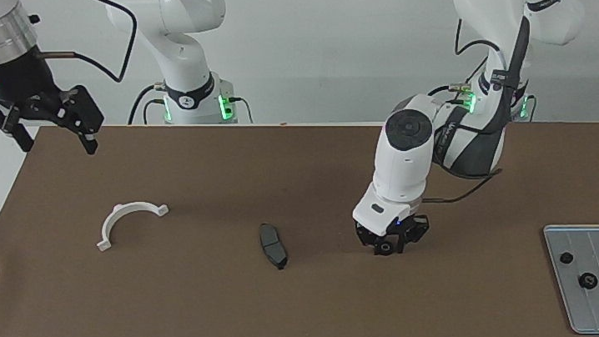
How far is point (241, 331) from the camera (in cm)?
92.5
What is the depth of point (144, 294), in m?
0.967
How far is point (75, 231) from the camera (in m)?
1.049
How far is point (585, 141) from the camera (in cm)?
121.8
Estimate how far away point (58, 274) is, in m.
0.989
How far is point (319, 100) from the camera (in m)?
2.003
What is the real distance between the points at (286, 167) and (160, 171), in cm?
28.1
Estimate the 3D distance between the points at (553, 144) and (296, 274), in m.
0.682
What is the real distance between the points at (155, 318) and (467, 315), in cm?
57.6
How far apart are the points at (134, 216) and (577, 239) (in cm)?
92.0
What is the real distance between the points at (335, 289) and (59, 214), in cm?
60.6
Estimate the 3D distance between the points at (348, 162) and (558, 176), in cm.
47.5
